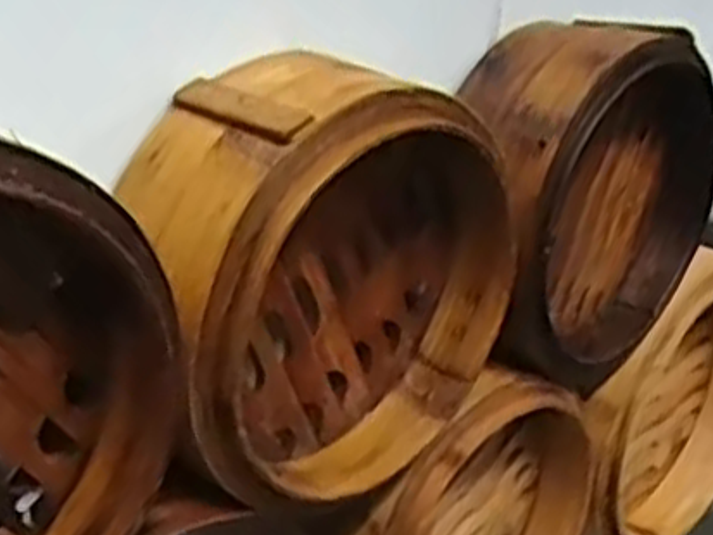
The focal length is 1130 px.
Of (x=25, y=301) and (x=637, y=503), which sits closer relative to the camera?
(x=25, y=301)

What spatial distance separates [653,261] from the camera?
52.4 centimetres

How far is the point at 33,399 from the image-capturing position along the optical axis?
310 millimetres

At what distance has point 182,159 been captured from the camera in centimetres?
33.7

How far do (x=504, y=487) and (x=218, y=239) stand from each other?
254 millimetres

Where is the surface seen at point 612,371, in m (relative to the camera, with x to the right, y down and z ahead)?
(0.118, 0.048, 0.519)

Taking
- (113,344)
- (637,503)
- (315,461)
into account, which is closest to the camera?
(113,344)

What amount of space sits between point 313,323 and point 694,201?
0.704 ft

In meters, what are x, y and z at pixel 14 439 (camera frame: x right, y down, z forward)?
(-0.093, 0.047, 0.310)

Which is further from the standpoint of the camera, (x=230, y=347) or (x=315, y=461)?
(x=315, y=461)

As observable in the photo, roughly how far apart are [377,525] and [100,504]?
139 mm

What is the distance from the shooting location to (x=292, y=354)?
0.386 metres

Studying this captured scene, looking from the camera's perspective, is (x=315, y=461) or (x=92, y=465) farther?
(x=315, y=461)

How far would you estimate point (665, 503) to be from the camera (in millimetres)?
624

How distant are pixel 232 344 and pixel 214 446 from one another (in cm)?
3.4

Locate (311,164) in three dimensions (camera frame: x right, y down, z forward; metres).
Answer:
(-0.013, -0.029, 0.324)

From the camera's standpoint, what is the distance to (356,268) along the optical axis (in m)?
0.395

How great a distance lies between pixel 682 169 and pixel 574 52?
0.096m

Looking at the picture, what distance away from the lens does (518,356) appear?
46.5 centimetres

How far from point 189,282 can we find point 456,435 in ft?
0.527

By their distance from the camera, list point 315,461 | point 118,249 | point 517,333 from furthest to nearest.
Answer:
point 517,333
point 315,461
point 118,249

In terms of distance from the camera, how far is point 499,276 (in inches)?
16.32

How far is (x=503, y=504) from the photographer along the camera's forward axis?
0.520 metres
